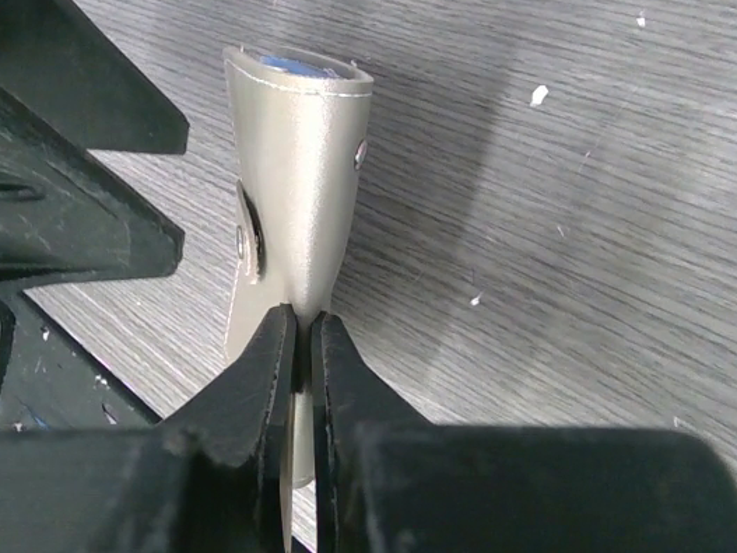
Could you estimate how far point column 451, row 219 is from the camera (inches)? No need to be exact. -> 7 in.
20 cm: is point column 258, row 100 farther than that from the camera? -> no
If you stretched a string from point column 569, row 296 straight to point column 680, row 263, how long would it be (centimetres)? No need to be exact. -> My estimate is 3 cm.
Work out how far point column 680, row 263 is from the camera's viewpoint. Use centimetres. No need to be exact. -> Roughly 16 cm.
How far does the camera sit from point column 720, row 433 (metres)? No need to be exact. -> Close to 0.16 m.
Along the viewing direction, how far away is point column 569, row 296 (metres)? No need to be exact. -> The depth is 0.17 m.
